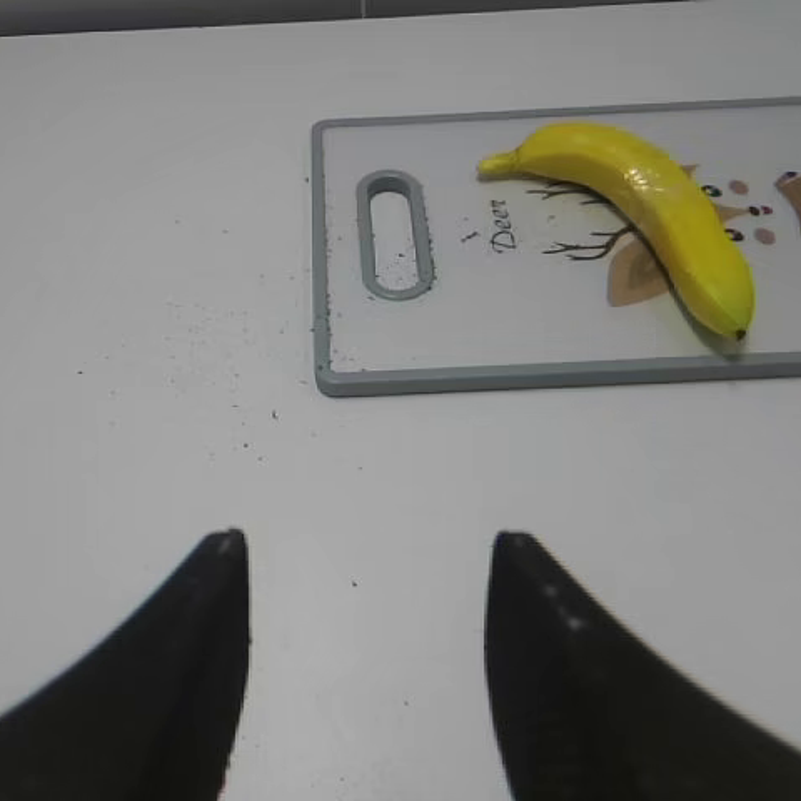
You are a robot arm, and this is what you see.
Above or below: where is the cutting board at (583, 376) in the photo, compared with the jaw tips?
above
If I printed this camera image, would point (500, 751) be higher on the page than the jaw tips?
no
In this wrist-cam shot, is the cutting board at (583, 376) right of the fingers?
yes
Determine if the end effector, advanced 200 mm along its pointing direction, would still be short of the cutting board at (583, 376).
yes
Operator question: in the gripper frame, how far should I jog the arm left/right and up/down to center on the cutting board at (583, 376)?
right by 111 mm; down by 71 mm
